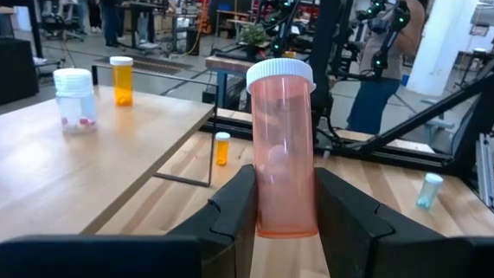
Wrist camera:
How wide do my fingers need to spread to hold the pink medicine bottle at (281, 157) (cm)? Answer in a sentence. The true width of the pink medicine bottle at (281, 157) is 2 cm.
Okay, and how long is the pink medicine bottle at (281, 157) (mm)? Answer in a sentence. A ruler laid along the pink medicine bottle at (281, 157) would read about 65 mm.
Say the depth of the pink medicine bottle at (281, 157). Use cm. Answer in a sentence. Relative to the camera, the pink medicine bottle at (281, 157) sits at a depth of 10 cm.
